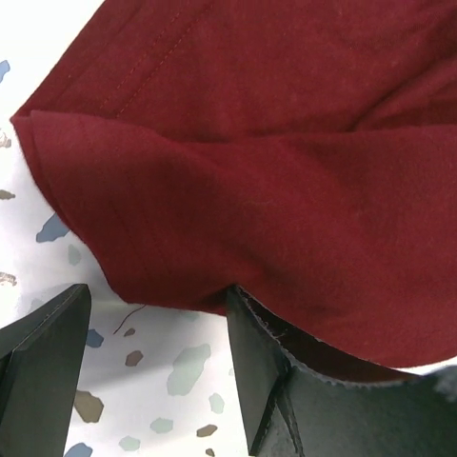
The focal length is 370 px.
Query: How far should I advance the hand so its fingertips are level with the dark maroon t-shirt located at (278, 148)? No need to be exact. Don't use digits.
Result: four centimetres
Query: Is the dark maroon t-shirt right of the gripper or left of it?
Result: right
